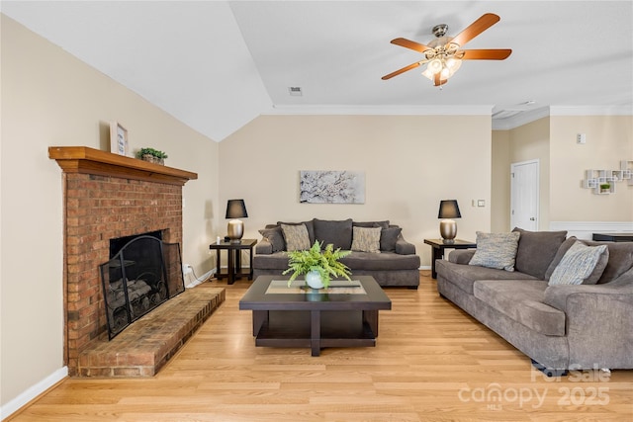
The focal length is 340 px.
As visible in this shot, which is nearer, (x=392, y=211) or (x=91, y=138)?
(x=91, y=138)

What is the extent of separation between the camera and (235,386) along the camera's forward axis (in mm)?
2084

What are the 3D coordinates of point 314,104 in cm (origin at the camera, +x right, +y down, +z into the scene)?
(-4, -171, 536)

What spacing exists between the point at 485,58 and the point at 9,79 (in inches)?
127

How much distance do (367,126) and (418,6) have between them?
2.87 meters

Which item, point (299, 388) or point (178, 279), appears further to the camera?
point (178, 279)

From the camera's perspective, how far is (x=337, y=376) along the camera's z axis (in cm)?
221

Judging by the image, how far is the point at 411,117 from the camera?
5.50 metres

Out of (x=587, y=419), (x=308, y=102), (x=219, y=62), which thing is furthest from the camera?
(x=308, y=102)

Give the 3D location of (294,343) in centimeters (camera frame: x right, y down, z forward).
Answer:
(-17, 101, 255)

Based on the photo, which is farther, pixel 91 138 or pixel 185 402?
pixel 91 138

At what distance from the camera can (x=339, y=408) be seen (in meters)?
1.86

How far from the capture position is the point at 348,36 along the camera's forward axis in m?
3.12

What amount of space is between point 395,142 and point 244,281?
3.23 metres

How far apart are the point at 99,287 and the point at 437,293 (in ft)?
11.8

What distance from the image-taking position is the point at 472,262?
3.71 meters

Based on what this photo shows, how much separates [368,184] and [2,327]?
464 cm

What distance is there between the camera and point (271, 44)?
332 centimetres

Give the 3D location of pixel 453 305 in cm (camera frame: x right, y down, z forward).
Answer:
(151, 105, 369)

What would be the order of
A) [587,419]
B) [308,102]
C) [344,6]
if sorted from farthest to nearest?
[308,102] > [344,6] > [587,419]

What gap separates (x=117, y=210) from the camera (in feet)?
8.62

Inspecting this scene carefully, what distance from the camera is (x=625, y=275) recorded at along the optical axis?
235cm

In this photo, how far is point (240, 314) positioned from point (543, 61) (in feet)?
14.0
